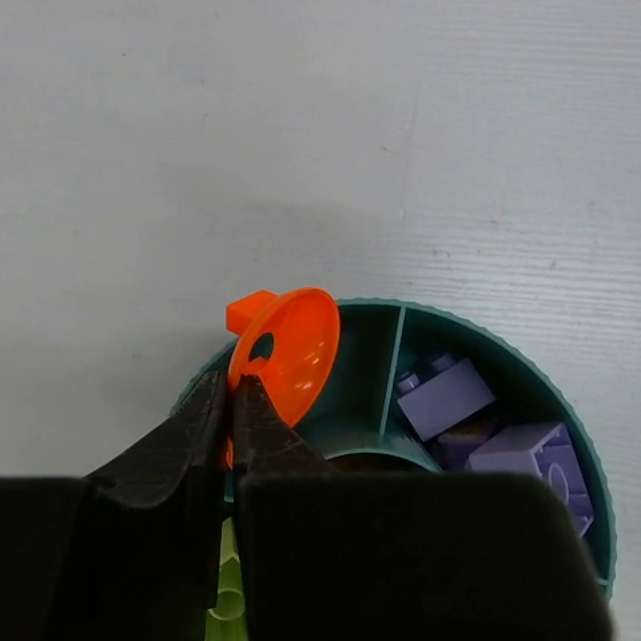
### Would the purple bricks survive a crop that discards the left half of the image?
yes

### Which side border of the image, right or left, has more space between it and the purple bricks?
left

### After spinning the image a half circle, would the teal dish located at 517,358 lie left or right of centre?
left

